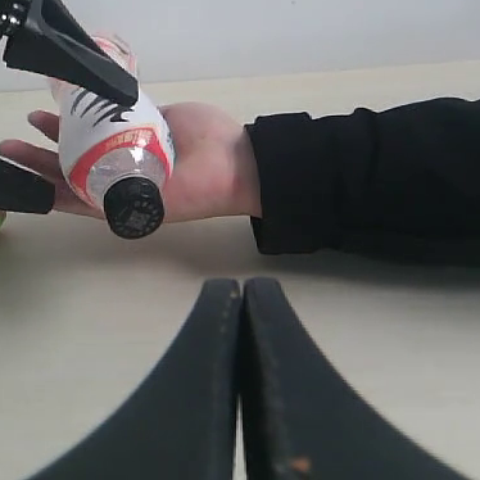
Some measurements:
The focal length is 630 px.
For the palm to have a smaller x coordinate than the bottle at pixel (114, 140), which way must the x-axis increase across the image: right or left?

left

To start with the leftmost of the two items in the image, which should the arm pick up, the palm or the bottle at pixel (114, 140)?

the bottle

